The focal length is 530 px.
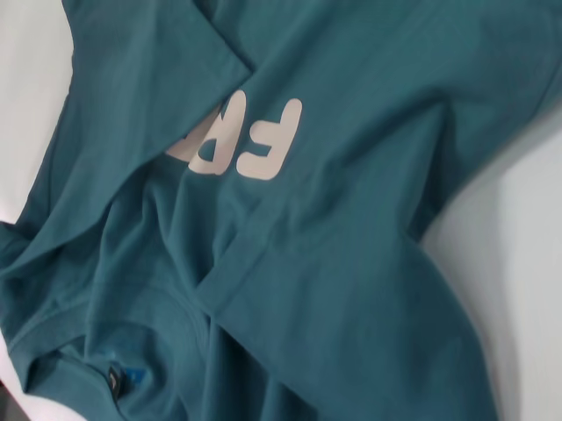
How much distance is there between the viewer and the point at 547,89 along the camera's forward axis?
0.669ft

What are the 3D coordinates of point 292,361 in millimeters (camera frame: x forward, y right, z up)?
(241, 3, -67)

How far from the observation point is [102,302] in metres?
0.326

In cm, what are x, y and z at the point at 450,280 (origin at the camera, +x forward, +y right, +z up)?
(22.2, 6.8, -2.8)

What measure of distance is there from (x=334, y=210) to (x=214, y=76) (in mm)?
119

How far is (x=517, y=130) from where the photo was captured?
20.9 centimetres

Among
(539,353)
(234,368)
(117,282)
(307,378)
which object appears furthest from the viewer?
(117,282)

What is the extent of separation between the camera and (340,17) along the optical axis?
0.910 ft

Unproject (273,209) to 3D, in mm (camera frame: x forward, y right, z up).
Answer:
(273, -7, 2)

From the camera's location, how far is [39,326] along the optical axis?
370 millimetres

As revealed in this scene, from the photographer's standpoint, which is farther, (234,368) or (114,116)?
(114,116)

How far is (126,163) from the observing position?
32.2 cm

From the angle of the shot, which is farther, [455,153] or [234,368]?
[234,368]

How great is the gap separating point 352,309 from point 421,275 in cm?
3.2

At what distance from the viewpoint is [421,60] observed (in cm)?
23.3

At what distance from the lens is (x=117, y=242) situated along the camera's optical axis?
320 millimetres

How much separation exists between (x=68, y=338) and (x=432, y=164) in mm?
262

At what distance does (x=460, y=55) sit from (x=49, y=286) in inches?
11.89

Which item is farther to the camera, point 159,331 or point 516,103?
point 159,331

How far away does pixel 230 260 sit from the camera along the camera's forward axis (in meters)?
0.275

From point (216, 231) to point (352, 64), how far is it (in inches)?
4.57

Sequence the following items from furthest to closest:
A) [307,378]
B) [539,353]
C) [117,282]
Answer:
[117,282] > [307,378] > [539,353]

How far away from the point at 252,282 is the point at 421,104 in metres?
0.116
